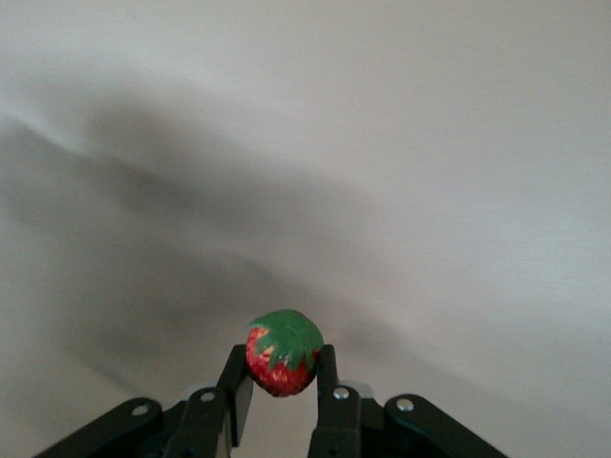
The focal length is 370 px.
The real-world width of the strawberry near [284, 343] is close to 2.8 centimeters.
